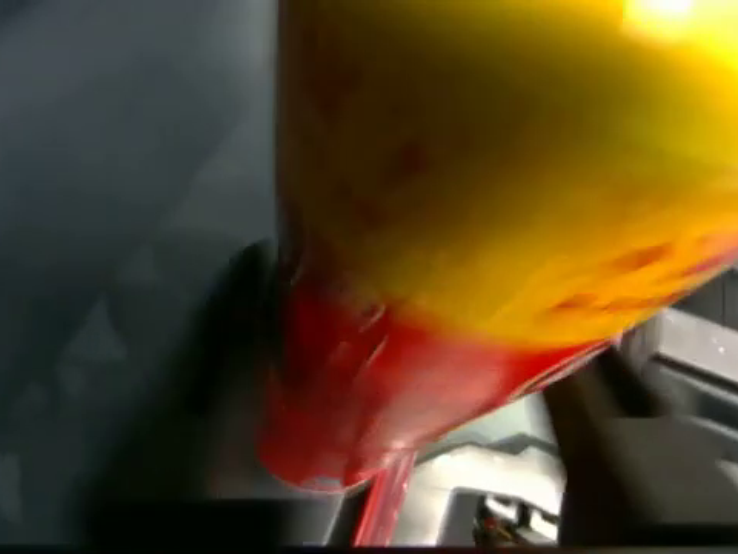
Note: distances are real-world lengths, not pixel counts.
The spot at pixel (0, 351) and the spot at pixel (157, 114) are 0.150 meters apart.
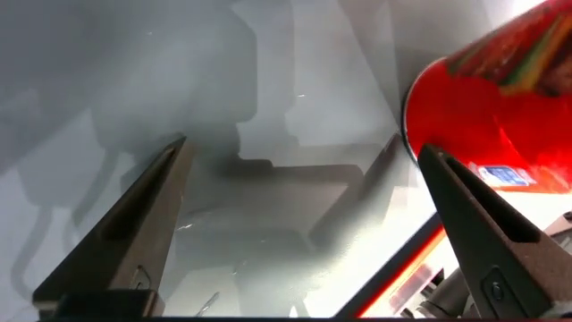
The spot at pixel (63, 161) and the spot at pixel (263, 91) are 0.079 meters apart.
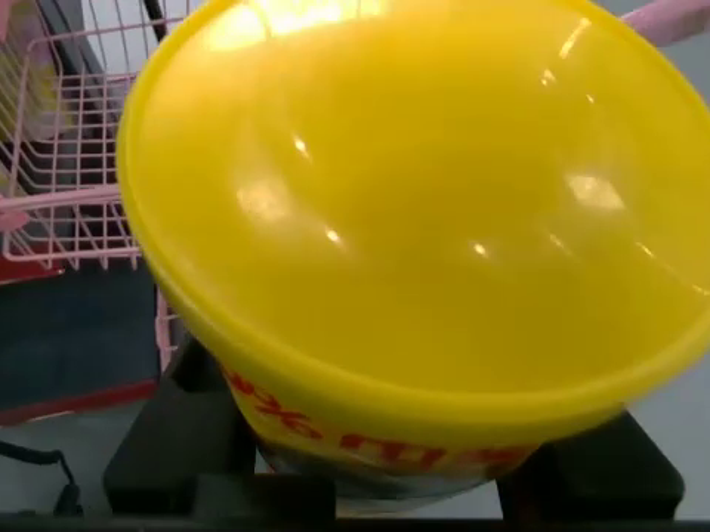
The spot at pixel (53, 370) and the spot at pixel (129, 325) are 0.152 meters apart.
